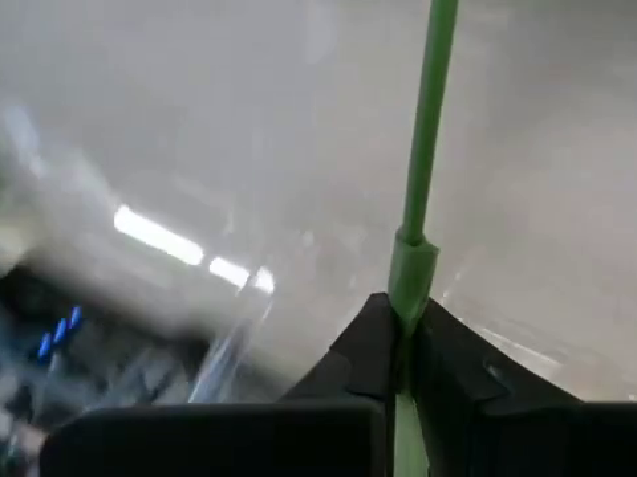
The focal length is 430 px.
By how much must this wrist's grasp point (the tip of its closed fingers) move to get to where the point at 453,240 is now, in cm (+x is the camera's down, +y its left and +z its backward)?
(-1.9, -3.5, -6.6)

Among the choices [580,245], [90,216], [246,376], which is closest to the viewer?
[580,245]

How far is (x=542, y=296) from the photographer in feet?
0.554

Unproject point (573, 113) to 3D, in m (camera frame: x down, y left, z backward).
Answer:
(-0.037, -0.075, -0.118)

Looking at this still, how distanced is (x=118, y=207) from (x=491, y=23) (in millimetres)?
268

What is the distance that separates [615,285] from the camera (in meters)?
0.147

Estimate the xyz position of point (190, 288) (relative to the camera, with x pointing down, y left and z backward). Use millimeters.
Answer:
(38, 95, -335)

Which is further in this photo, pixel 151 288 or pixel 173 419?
pixel 151 288

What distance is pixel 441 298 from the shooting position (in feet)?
0.661

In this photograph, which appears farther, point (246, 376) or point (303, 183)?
point (246, 376)

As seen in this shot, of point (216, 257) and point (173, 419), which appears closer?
point (173, 419)

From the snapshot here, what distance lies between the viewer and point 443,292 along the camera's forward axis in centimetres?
19.8

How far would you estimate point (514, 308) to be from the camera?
181 millimetres

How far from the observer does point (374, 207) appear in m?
0.185

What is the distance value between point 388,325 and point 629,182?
0.096 metres

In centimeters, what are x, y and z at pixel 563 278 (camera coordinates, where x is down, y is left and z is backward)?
(1.6, -9.5, -15.7)

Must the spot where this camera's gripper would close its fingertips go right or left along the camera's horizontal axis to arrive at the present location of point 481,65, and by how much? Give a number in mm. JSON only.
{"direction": "right", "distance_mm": 27}

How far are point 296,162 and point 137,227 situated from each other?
0.557ft

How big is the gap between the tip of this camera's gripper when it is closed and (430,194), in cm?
7.1

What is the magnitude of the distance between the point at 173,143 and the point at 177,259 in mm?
109

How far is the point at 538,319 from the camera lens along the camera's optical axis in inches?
7.00

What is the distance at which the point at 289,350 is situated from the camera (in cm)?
32.8

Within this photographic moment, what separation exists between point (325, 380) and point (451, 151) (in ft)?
0.358

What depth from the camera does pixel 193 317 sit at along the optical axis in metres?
0.368

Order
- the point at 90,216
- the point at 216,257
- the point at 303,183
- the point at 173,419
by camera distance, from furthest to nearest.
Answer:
the point at 90,216, the point at 216,257, the point at 303,183, the point at 173,419

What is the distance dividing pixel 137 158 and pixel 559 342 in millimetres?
240

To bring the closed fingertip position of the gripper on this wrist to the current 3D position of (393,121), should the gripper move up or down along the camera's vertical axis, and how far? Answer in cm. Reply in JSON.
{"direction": "up", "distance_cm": 6.2}
